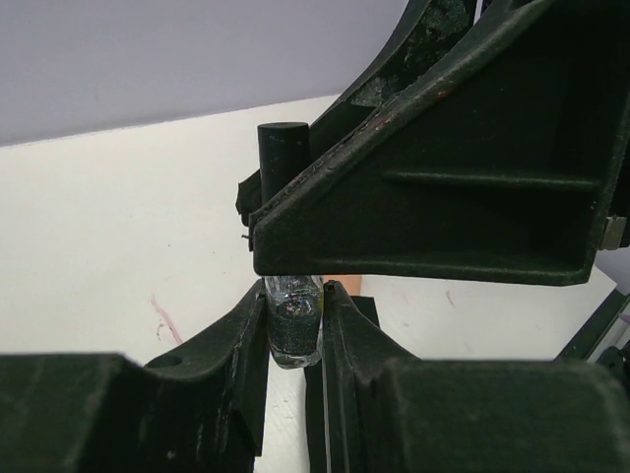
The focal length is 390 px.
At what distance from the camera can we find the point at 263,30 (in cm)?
71.1

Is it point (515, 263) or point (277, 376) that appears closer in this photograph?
point (515, 263)

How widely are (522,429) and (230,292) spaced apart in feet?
1.599

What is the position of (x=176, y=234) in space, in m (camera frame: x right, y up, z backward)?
(-0.197, 0.010, -0.539)

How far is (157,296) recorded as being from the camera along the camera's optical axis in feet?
1.544

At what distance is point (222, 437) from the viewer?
0.218 feet

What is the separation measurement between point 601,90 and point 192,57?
27.73 inches

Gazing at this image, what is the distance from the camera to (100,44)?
563 millimetres

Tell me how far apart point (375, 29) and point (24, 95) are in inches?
27.84

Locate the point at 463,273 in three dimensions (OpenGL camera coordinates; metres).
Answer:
(0.037, -0.008, -0.097)

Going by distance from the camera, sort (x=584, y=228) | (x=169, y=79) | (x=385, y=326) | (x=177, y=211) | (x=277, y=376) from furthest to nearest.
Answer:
(x=169, y=79)
(x=177, y=211)
(x=385, y=326)
(x=277, y=376)
(x=584, y=228)

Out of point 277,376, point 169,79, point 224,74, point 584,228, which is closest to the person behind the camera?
point 584,228

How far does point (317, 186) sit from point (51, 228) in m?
0.535

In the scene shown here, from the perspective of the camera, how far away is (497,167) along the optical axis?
93 millimetres

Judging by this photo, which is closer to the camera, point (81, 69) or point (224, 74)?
point (81, 69)

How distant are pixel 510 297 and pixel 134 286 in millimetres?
559

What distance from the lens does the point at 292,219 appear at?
90mm

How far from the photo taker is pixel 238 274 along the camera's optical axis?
52.0 centimetres

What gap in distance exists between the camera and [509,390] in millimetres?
33

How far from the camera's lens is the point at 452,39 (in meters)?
0.121

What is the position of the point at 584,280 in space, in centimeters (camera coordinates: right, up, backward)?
(6.7, -1.0, -9.5)

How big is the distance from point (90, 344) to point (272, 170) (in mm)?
409

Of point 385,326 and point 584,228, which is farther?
point 385,326
